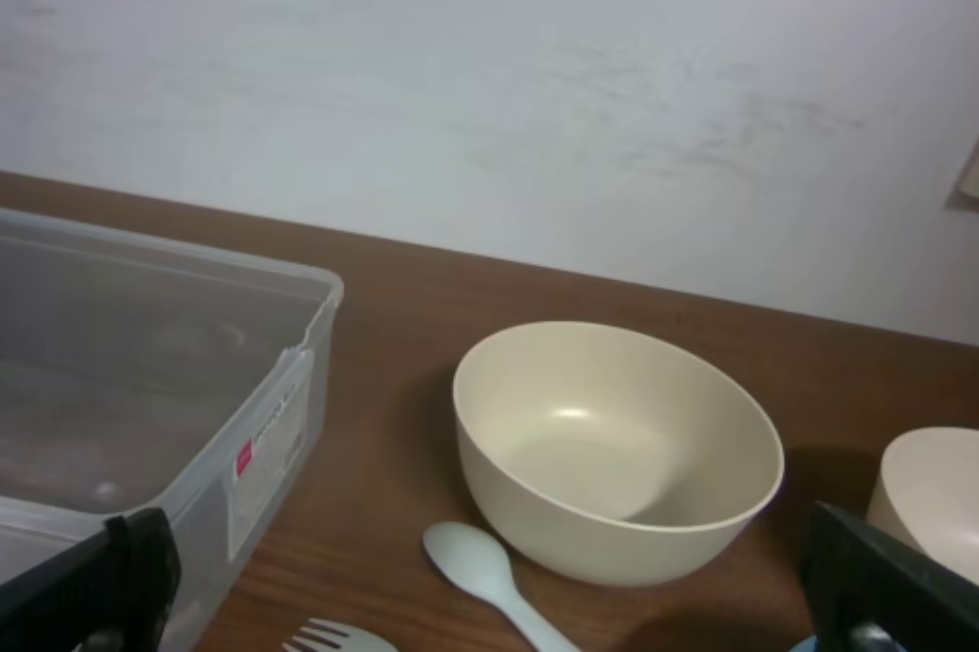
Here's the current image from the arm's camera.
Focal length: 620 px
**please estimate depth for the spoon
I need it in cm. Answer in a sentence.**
It's roughly 29.3 cm from the lens.

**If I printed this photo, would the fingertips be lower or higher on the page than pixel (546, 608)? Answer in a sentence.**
The fingertips are higher in the photo.

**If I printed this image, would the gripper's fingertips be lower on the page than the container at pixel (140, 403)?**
Yes.

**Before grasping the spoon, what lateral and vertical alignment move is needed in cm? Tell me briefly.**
Just 0.3 cm left and 15.4 cm down.

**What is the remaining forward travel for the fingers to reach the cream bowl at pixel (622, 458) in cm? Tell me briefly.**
Estimated 23.5 cm.

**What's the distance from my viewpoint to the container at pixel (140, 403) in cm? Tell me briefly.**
Looks like 36.7 cm.

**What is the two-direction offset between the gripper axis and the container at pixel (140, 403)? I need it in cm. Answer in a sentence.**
It's 20.1 cm left and 12.8 cm down.

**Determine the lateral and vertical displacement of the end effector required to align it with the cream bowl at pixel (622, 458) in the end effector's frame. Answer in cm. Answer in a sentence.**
Move 9.0 cm right and 16.4 cm down.

